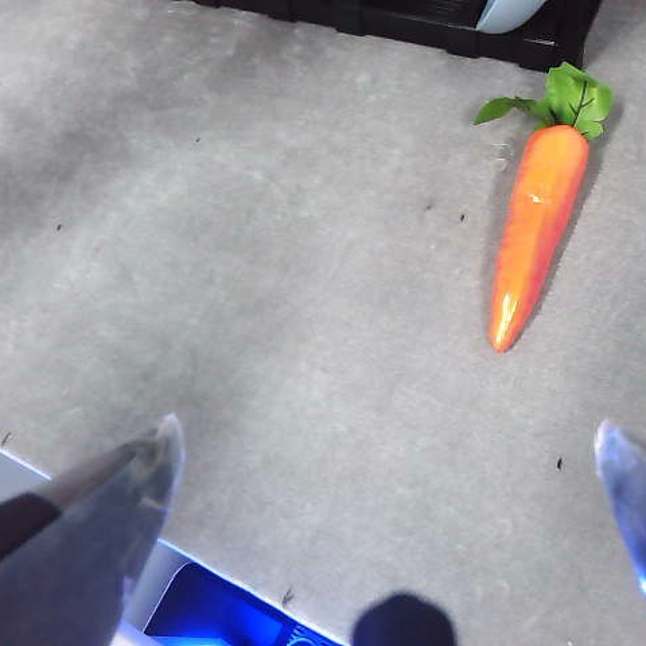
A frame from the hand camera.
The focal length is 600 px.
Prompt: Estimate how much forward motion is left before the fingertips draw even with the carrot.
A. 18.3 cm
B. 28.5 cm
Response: B.

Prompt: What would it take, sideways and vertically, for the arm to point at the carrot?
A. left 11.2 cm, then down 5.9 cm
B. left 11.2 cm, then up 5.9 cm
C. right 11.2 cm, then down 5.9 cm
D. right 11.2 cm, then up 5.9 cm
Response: D.

